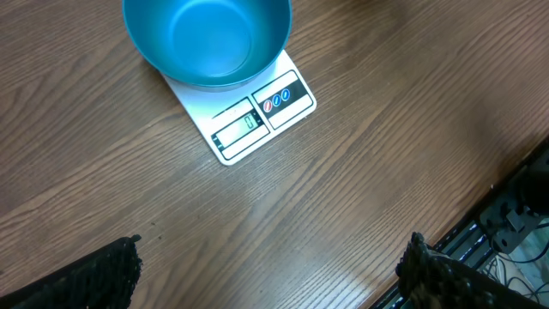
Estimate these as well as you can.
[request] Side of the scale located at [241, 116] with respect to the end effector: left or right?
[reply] Left
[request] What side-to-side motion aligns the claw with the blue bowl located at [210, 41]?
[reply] 81 mm to the left
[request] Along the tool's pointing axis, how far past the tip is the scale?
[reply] 270 mm
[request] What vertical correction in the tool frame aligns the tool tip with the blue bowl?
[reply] 47 mm up
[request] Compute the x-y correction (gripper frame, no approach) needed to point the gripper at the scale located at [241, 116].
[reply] 43 mm to the left, then 40 mm down
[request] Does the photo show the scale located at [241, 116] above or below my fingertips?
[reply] Above
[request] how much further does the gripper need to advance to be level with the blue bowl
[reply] 301 mm
